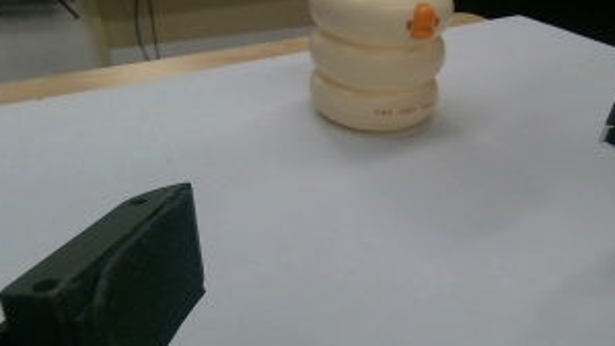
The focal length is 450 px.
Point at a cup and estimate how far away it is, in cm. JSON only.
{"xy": [379, 9], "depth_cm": 28.1}
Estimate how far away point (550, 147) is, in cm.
34.1
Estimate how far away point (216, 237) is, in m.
0.235
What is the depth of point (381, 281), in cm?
22.0
